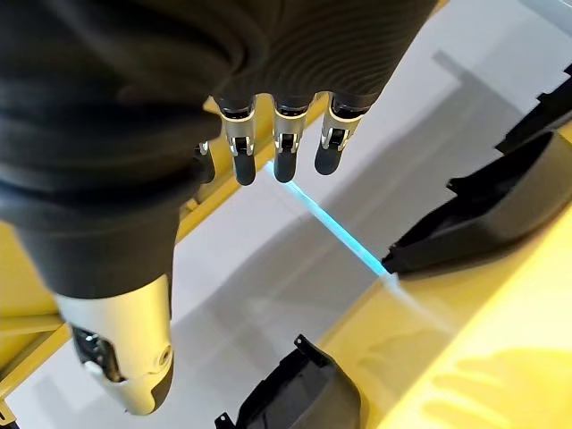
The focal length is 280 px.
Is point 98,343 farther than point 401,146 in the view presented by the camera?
No

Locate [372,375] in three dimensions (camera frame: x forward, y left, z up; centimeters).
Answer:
(20.8, -7.3, -10.8)

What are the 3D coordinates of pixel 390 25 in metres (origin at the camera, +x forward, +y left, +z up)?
(0.066, -0.027, 0.047)

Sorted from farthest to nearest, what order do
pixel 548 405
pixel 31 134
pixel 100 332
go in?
pixel 548 405, pixel 100 332, pixel 31 134

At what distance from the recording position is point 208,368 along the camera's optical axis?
677mm

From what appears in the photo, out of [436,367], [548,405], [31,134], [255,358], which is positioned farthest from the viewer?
[255,358]

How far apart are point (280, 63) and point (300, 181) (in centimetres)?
73.3

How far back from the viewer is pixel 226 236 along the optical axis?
76.3 cm

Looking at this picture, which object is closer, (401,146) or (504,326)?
(504,326)

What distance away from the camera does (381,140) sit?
0.792m

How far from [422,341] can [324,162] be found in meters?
0.137

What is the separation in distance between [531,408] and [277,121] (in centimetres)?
16.8

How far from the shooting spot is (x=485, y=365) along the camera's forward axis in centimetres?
13.3

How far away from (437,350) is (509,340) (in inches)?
1.70

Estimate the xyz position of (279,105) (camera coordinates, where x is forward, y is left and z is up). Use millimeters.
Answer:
(148, -4, 64)

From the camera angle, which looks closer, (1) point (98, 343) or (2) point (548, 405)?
(1) point (98, 343)

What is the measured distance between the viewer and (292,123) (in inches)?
6.22

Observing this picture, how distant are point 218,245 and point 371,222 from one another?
0.409 m

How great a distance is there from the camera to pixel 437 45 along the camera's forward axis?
0.844 metres

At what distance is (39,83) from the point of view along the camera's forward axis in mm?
40

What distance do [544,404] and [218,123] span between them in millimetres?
144

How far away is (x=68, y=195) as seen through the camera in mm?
50

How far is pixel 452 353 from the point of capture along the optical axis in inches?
6.21
